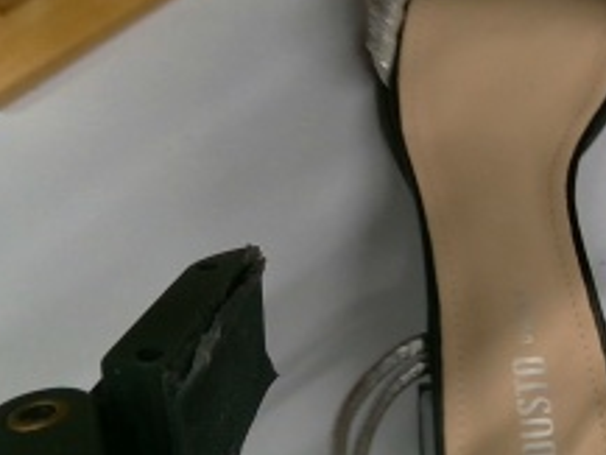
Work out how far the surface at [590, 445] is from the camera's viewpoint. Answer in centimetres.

14.2 cm.

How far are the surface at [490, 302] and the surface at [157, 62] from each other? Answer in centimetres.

14.0 cm.

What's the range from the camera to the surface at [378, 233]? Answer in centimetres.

20.7 cm.

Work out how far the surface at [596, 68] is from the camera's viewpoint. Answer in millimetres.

178 mm.

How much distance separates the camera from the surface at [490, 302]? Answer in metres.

0.159 m.

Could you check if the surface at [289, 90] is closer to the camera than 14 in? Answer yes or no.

Yes.

